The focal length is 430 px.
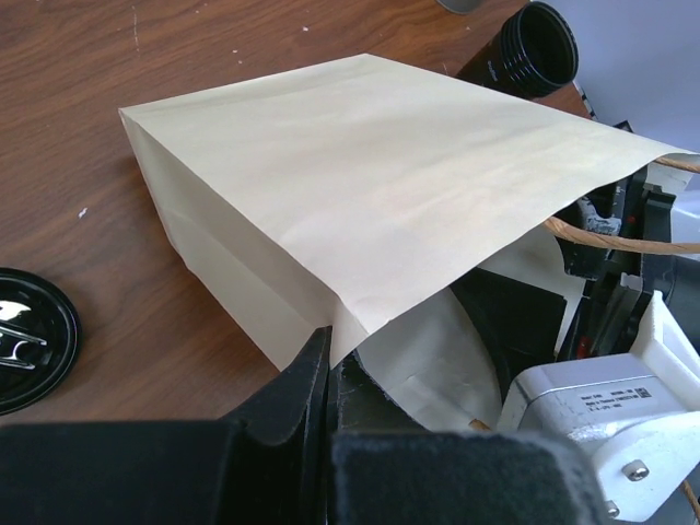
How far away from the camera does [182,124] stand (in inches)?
10.14

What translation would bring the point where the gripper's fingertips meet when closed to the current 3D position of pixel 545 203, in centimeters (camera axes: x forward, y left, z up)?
(0.6, -7.7, 4.7)

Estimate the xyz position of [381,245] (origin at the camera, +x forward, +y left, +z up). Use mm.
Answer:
(140, -8, 7)

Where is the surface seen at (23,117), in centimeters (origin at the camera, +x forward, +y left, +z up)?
(31.1, 24.6, 11.0)

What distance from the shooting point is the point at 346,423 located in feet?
0.240

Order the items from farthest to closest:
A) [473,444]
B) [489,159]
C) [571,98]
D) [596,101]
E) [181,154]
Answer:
[596,101], [571,98], [181,154], [489,159], [473,444]

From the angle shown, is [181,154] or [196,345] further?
[196,345]

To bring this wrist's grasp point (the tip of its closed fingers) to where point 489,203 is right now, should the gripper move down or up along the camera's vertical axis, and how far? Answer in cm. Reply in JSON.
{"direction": "up", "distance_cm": 4.7}

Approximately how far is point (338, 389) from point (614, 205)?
0.470 feet

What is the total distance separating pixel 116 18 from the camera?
34.9cm

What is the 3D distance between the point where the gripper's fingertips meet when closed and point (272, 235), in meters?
0.041

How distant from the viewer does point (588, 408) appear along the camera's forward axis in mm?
107

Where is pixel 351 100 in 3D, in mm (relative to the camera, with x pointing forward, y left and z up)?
(279, 4, 109)

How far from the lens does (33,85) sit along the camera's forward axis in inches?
12.46

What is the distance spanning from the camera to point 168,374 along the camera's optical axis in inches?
13.18

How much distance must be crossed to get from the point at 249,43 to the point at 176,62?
74mm

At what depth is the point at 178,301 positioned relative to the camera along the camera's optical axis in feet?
1.131

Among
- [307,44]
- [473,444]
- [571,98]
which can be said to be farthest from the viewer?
[571,98]

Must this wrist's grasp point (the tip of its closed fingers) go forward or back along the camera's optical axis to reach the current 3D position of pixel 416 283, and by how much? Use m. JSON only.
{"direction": "back", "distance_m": 0.026}

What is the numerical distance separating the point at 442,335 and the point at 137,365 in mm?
234

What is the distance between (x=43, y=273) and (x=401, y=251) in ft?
0.964

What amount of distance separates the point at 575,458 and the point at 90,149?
386mm

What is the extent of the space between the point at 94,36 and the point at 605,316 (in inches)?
16.09

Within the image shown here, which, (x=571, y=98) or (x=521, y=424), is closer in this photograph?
(x=521, y=424)

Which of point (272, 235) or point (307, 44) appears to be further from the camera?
point (307, 44)

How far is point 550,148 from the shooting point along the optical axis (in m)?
0.193

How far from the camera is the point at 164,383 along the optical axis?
1.090ft
